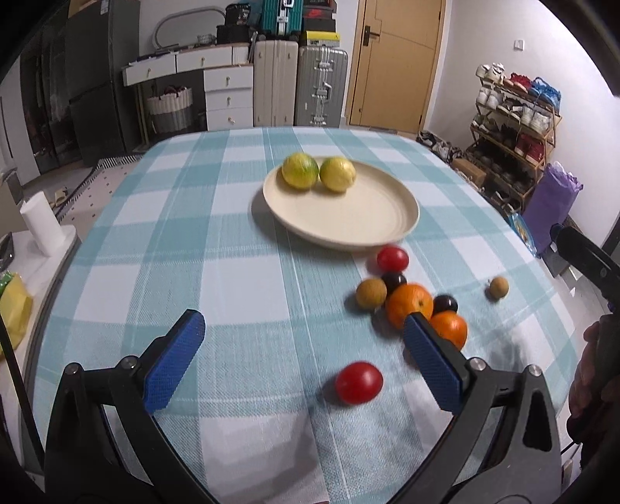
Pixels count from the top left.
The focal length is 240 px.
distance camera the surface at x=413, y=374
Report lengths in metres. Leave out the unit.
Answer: 0.17
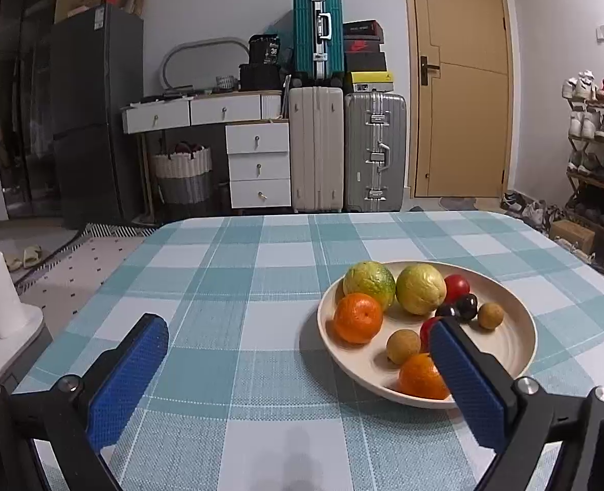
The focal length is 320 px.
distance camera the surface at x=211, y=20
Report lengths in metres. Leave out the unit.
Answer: 1.68
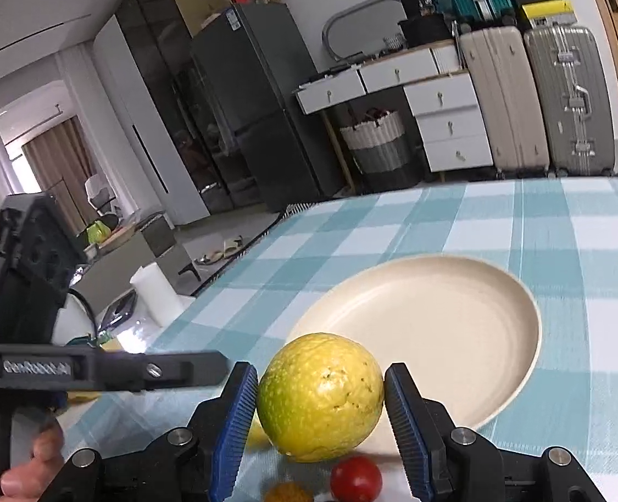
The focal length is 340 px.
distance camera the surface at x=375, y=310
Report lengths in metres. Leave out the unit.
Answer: 0.31
